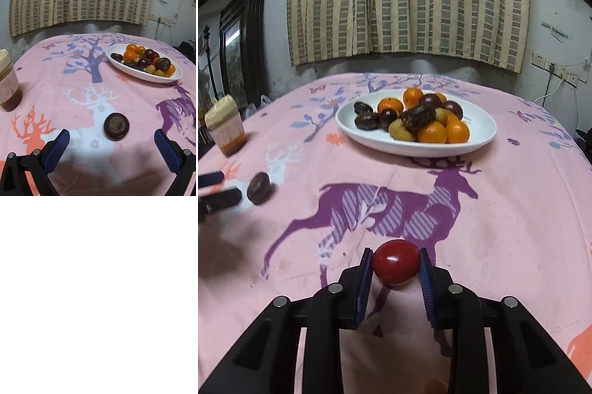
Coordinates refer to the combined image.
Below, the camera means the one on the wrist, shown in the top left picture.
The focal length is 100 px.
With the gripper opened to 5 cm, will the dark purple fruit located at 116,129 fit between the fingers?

Yep.

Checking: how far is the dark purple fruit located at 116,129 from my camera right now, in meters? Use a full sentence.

Seen from the camera, the dark purple fruit located at 116,129 lies at a depth of 0.138 m.

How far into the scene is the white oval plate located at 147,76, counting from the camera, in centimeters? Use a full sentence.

Measured from the camera, the white oval plate located at 147,76 is 21.8 cm away.

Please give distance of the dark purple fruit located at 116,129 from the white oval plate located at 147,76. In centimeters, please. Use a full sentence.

The vector from the dark purple fruit located at 116,129 to the white oval plate located at 147,76 has a length of 14.2 cm.

